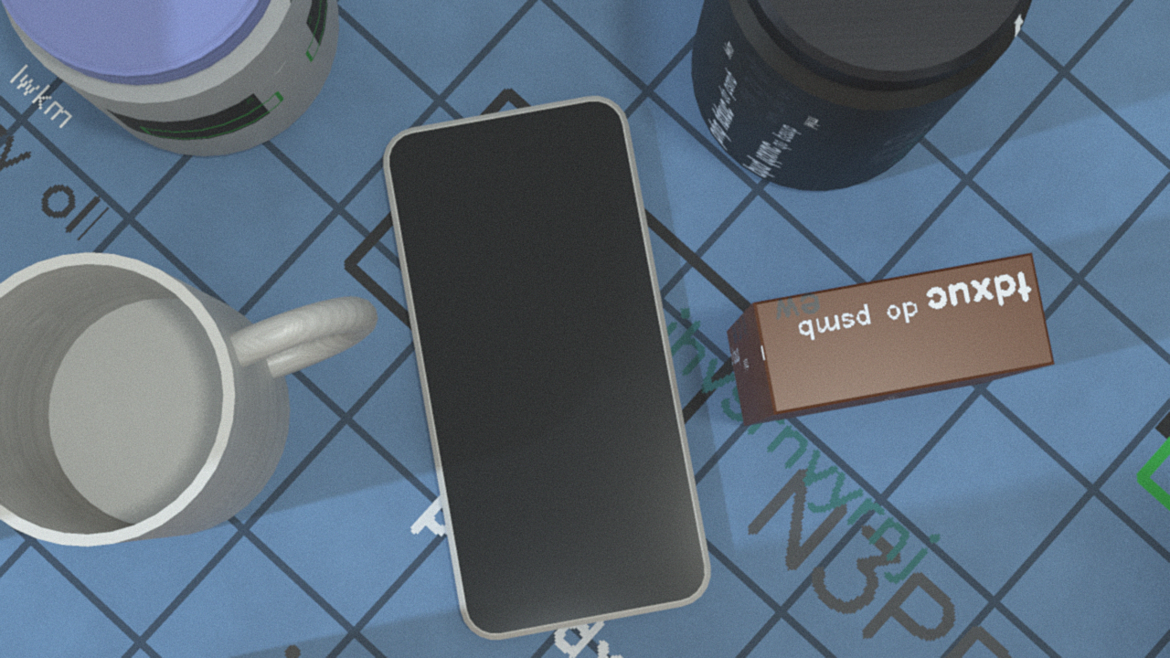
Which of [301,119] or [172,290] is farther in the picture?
[301,119]

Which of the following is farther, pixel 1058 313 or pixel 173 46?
pixel 1058 313

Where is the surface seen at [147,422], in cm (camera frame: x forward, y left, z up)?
(56.7, 13.3, -2.9)

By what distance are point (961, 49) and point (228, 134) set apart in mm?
225

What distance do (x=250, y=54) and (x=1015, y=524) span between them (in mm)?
268

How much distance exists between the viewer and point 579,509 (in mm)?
561

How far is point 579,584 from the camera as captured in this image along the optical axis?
55.9 centimetres

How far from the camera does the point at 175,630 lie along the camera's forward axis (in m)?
0.566

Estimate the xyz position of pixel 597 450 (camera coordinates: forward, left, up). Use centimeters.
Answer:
(56.2, -0.4, -3.7)

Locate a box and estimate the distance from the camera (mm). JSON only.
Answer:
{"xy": [888, 339], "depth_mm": 482}

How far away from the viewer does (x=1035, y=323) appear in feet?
1.584

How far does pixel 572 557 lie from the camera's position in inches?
22.02

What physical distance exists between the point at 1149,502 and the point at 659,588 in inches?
6.02

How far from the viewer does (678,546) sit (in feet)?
1.836

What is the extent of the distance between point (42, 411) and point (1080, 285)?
1.049ft

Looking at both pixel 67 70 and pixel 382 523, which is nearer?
pixel 67 70

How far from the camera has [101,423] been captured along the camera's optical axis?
56.7cm

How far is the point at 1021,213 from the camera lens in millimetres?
577
